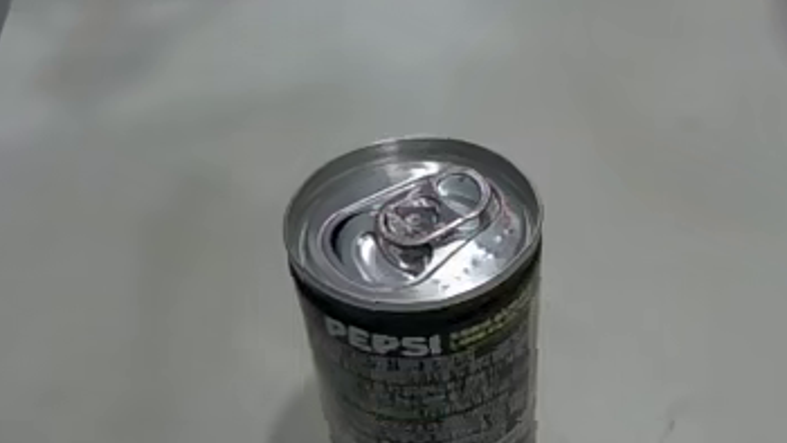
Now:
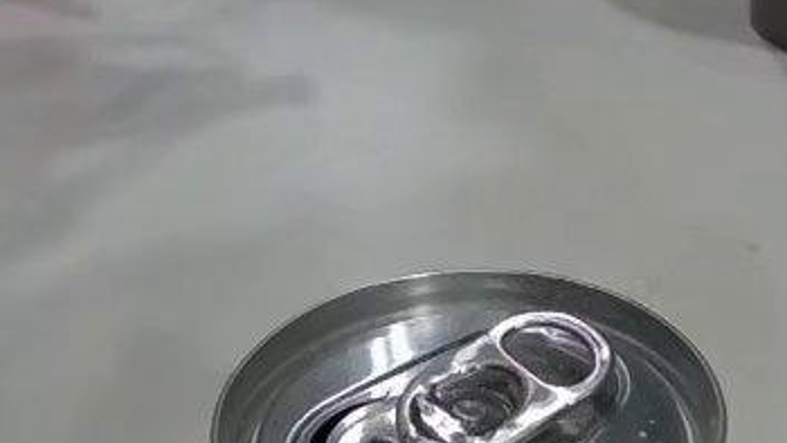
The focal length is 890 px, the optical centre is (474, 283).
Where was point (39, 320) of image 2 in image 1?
[130, 147]
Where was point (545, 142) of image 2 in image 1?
[546, 23]
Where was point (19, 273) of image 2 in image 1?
[112, 108]
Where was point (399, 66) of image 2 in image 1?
out of view
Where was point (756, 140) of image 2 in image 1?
[726, 34]
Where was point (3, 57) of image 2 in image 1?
out of view
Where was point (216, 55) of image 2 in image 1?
out of view
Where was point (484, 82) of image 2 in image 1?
out of view
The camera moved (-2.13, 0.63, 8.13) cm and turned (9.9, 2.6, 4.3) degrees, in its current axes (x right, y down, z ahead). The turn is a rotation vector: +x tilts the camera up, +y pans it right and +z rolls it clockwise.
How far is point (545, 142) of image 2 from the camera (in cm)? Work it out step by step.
In image 1: (546, 23)
Lens distortion: small
Without the rotation = (546, 23) rotated by (-9.9, -2.6, -4.3) degrees = (490, 181)
Disparity in x = 490 - 545 = -55 px
Pixels from centre = 490 - 474 = 16 px
Depth = (focal length × move right - pixels from centre × move ahead) / disparity = (890 × (-2.13) - 16 × 8.13) / (-55) = (-1895.7 - 130.08) / (-55) = -2025.78 / (-55) = 36.8 cm
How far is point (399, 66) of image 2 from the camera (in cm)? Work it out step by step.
In image 1: out of view, so can't triangulate
Estimated depth ≈ 45.5 cm
